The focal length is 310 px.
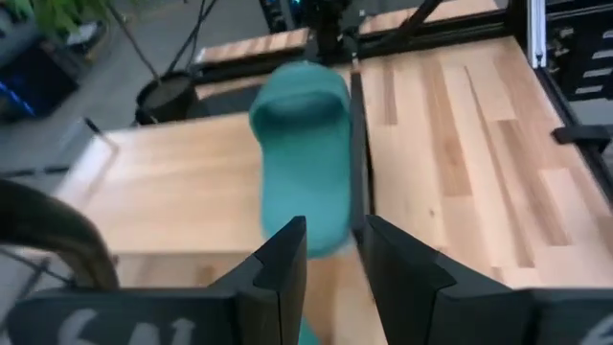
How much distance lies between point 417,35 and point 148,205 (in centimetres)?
64.0

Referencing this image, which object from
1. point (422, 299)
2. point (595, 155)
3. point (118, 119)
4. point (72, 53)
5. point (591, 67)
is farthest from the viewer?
point (72, 53)

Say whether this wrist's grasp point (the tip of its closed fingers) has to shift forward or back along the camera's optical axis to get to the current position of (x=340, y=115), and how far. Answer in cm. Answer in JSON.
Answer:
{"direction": "forward", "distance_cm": 20.5}

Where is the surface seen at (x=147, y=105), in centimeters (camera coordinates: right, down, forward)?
(-31.3, -13.6, 59.7)

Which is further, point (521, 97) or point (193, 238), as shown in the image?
point (521, 97)

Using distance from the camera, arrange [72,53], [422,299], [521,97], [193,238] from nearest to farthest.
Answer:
[422,299] → [193,238] → [521,97] → [72,53]

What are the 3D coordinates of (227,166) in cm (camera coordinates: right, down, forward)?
(-9.6, -1.2, 36.8)

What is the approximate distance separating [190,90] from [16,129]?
132.34 inches

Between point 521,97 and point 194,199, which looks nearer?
point 194,199

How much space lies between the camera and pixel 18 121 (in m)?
3.00

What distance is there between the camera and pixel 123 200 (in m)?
0.37

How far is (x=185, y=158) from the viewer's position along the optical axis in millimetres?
396

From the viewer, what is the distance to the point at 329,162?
0.935ft

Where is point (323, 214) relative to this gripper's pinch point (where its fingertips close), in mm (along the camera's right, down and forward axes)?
(2, 12, 144)

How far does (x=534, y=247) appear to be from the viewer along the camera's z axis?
14.44 inches

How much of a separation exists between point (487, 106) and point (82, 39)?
4.21 meters

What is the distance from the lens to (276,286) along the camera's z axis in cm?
5.9

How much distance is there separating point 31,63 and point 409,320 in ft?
12.50

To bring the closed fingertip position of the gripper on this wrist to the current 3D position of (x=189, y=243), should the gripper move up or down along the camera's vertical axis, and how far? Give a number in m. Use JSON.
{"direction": "down", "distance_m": 0.048}

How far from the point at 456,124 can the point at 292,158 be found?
34.8 centimetres

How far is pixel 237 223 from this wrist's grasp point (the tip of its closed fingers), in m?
0.22

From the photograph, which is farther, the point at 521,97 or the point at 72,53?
the point at 72,53

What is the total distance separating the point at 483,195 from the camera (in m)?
0.42

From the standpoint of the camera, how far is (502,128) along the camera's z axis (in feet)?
1.60

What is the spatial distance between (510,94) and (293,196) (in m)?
0.47

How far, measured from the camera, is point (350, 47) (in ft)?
2.25

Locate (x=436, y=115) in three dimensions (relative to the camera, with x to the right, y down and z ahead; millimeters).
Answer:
(224, -106, 542)
